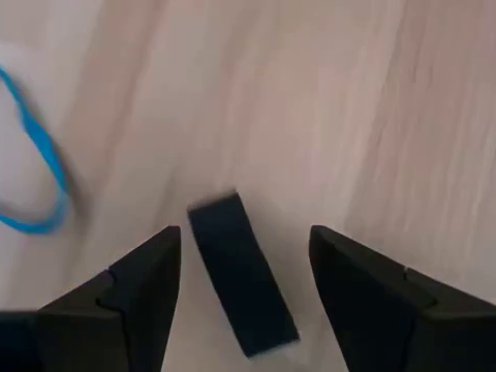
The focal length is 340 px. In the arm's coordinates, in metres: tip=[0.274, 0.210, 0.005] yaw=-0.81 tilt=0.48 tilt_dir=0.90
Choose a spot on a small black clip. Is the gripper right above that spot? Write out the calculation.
Small black clip: pixel (240, 274)
Going straight down, the gripper lands at: (249, 241)
Error right in the picture ≈ -0.003 m
Error up in the picture ≈ -0.011 m
Picture right, in the arm's axes = (cos(yaw), sin(yaw)) = (cos(-0.81), sin(-0.81)) = (0.689, -0.724)
Picture up, in the arm's axes = (-sin(yaw), cos(yaw)) = (0.724, 0.689)
Move = error right × picture right + error up × picture up = -0.003 × (0.689, -0.724) + (-0.011) × (0.724, 0.689) = (-0.010, -0.005) m
New position = tip + move = (0.274, 0.210) + (-0.010, -0.005) = (0.264, 0.205) m
Length of the move = √((-0.010)² + (-0.005)²) = 0.011 m
Lined up (within 0.02 m)? 0.011 < 0.02, so yes
